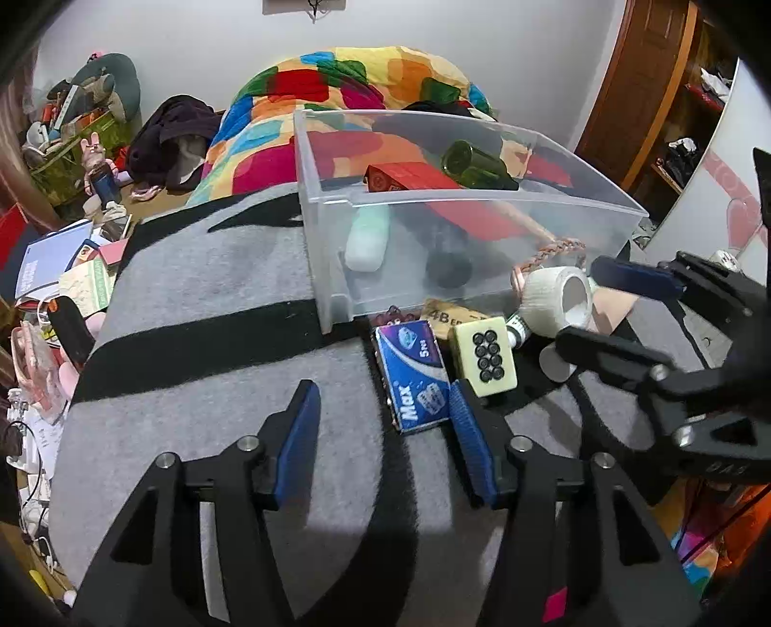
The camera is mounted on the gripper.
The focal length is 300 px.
### Scrolling through this picture from its lower end, which of the mint tube or the mahjong tile at (485, 357) do you come across first? Format: JSON
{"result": "the mahjong tile"}

### Does nudging the white tape roll on its right side, as the camera sees it, move it farther or closer, relative to the blue gum pack? Format: JSON
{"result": "closer"}

### With left and right reversed by mistake, which of the white tape roll or the mint tube would be picked as 'the one on the right'? Format: JSON
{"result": "the mint tube"}

### With a barrier placed midway between the mahjong tile at (485, 357) and the mint tube, which side of it in the image, right or left, would the arm reach to grab the mint tube? Format: JSON
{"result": "left"}

